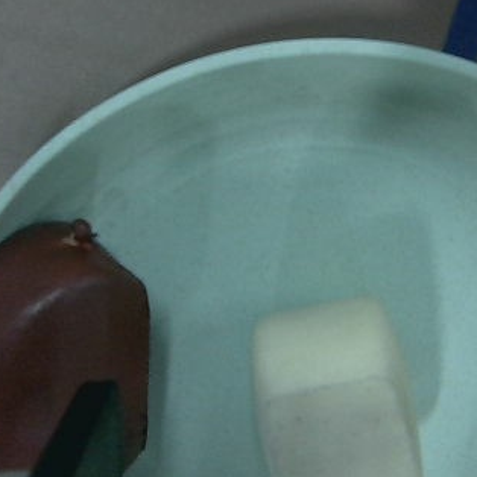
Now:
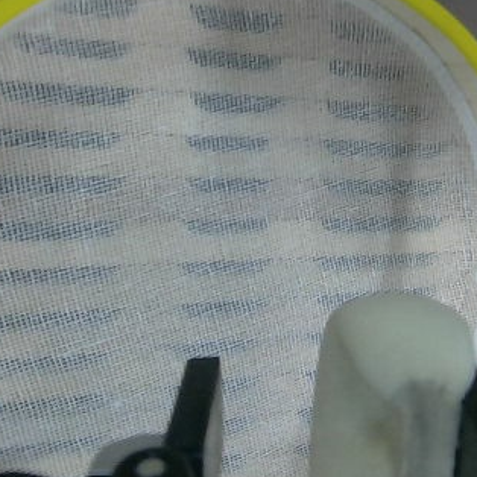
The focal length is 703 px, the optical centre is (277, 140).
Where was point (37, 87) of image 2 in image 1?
out of view
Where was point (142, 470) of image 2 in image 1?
on the gripper
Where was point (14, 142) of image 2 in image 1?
out of view
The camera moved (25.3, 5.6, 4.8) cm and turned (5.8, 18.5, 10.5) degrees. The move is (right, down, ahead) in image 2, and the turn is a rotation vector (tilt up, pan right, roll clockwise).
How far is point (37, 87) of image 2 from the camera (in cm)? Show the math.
Match in image 1: out of view, so can't triangulate
Estimated depth ~ 20.8 cm
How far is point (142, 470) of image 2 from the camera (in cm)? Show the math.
Match in image 1: it moves with the camera, so can't triangulate
Estimated depth ~ 10.9 cm
